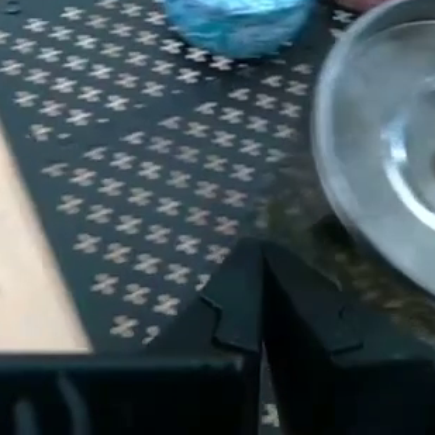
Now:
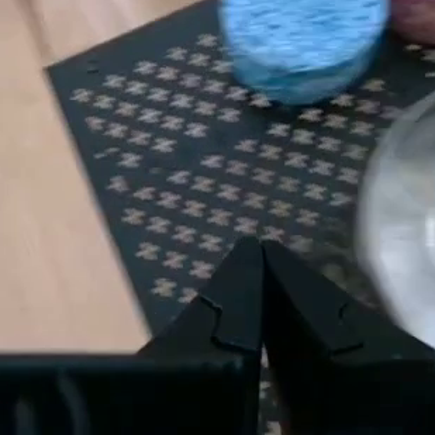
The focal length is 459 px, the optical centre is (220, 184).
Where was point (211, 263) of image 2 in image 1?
[141, 218]
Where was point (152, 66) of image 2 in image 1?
[80, 13]
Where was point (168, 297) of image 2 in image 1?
[92, 254]
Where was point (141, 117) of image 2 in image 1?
[66, 64]
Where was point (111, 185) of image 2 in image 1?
[31, 133]
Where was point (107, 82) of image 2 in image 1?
[29, 25]
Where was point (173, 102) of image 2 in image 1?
[103, 50]
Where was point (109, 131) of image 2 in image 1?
[29, 77]
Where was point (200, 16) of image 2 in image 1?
out of view
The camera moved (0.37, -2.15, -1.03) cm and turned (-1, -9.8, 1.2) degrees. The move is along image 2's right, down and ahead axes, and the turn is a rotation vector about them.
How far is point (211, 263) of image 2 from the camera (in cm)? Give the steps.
Match in image 1: (141, 218)
Lens distortion: small
Corrected for the turn = (141, 218) rotated by (1, 9.8, -1.2) degrees = (221, 210)
Shift in y = 210 − 263 = -53 px
Pixels from centre = 210 − 184 = 26 px
Depth = (focal length × move down − pixels from centre × move ahead) / shift = (459 × (-2.15) − 26 × (-1.03)) / (-53) = (-986.85 − (-26.78)) / (-53) = -960.07 / (-53) = 18.1 cm
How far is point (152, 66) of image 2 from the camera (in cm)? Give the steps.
Match in image 1: (80, 13)
Lens distortion: small
Corrected for the turn = (80, 13) rotated by (1, 9.8, -1.2) degrees = (158, 12)
Shift in y = 12 − 66 = -54 px
Pixels from centre = 12 − 184 = -172 px
Depth = (focal length × move down − pixels from centre × move ahead) / shift = (459 × (-2.15) − (-172) × (-1.03)) / (-54) = (-986.85 − 177.16) / (-54) = -1164.01 / (-54) = 21.6 cm
